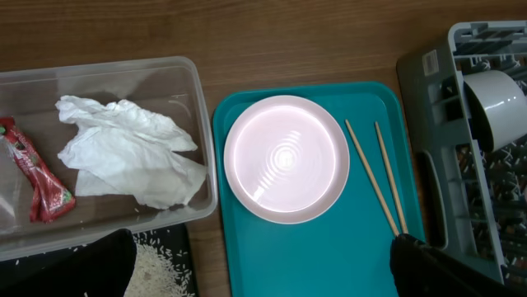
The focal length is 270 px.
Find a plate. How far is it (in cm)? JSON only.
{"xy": [286, 156], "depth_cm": 40.5}
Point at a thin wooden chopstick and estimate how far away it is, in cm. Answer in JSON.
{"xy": [380, 134], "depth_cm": 44.0}
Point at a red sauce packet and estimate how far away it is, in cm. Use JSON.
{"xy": [53, 199], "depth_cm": 33.3}
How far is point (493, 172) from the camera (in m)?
0.46
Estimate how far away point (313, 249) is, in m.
0.40
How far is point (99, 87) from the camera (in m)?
0.33
